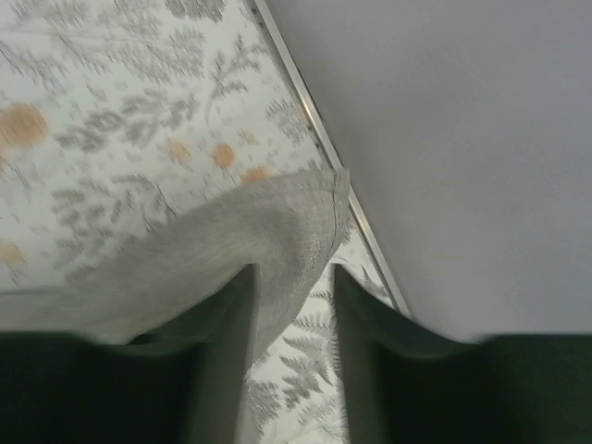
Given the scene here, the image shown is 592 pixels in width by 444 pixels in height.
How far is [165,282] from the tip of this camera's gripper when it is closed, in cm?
16.8

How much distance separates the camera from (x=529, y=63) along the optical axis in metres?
0.212

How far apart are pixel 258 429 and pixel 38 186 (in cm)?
27.2

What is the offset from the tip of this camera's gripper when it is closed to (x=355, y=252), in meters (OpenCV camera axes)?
(0.063, 0.008, 0.230)

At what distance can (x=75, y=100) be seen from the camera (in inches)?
10.40

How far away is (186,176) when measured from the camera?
0.987 feet

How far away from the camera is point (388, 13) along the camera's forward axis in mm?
268

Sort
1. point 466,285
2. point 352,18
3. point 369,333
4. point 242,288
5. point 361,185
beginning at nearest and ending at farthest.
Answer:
point 369,333, point 242,288, point 352,18, point 466,285, point 361,185

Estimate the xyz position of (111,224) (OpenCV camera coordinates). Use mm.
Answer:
(-141, -1, 276)

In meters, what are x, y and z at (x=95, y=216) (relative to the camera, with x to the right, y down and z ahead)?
(-0.151, -0.007, 0.271)

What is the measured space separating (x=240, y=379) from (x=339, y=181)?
0.895 feet

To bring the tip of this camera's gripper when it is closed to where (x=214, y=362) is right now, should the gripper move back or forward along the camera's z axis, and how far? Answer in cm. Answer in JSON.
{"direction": "back", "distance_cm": 7.4}

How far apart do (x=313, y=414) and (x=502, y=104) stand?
12.41 inches

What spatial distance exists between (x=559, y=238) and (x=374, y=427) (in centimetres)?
25.1

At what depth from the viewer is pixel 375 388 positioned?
2.66 inches

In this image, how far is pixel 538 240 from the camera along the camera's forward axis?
267 mm

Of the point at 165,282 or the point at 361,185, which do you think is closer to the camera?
the point at 165,282

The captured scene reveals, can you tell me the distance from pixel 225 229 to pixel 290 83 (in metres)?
0.154

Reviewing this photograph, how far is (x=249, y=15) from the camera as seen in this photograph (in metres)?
0.325

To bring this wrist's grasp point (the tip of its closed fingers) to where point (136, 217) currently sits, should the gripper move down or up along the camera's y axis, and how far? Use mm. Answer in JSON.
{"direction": "up", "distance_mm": 26}

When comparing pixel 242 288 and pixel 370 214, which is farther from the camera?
pixel 370 214

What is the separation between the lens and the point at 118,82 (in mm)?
277

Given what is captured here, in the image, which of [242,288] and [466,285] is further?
[466,285]

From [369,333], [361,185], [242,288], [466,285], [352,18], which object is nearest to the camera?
[369,333]

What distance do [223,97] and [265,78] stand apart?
0.150 feet

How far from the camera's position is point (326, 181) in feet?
1.167

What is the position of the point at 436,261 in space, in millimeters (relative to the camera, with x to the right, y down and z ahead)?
(142, 36, 368)
